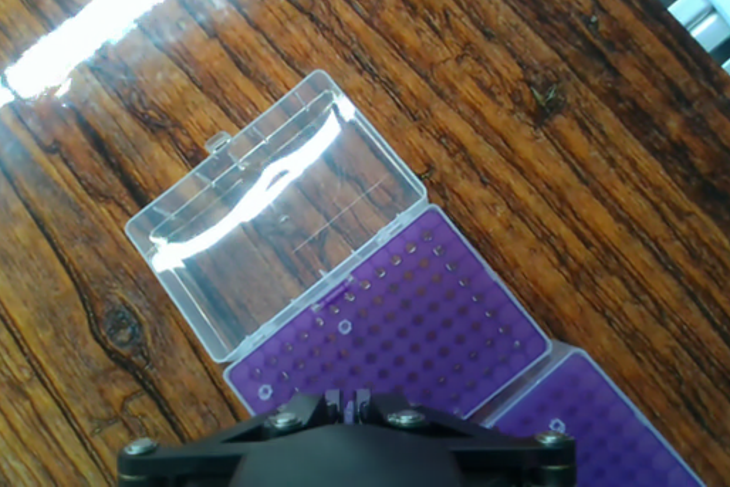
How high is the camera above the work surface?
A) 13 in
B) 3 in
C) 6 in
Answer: A
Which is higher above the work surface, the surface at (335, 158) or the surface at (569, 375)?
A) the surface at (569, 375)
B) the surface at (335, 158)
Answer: A
